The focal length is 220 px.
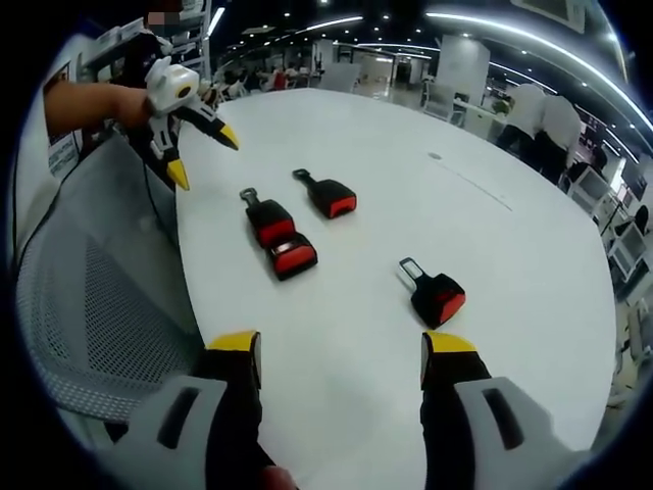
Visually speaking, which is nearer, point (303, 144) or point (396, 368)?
point (396, 368)

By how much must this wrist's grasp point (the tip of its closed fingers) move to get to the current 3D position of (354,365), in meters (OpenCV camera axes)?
(0.016, 0.051, 0.053)

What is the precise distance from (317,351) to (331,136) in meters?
0.582

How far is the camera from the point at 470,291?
241mm

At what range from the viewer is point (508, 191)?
49.3cm

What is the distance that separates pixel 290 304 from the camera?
0.724ft

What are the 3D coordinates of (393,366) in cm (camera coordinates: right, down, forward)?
(5.7, 11.6, 17.8)

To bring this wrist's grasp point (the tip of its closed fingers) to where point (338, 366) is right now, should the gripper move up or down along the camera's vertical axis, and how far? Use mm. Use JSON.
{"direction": "down", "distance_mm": 51}

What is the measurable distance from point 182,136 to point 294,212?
0.826 meters

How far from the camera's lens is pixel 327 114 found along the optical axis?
775mm

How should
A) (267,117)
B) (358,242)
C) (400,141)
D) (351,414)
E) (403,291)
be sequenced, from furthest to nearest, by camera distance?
1. (267,117)
2. (400,141)
3. (358,242)
4. (403,291)
5. (351,414)

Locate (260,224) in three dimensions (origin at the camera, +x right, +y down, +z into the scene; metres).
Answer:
(-0.090, -0.026, 0.258)

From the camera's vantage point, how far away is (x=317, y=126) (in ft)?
2.155

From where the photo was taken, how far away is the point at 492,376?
0.159 m

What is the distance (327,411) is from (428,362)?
0.396 feet

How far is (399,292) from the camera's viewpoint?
0.782ft

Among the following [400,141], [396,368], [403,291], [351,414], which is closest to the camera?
[351,414]

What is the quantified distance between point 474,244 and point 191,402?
0.388 meters

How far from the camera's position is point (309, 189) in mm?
337

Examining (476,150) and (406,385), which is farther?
(476,150)

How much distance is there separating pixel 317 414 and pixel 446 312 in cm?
16.0

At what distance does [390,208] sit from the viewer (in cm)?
35.3

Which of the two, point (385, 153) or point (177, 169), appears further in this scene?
point (385, 153)

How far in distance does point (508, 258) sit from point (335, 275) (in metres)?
0.308

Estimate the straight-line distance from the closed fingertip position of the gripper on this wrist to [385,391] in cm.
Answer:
9.0

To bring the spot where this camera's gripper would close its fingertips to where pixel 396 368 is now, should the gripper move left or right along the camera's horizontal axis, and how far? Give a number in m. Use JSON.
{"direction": "right", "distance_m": 0.056}

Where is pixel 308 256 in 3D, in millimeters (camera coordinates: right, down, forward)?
(-28, 13, 243)
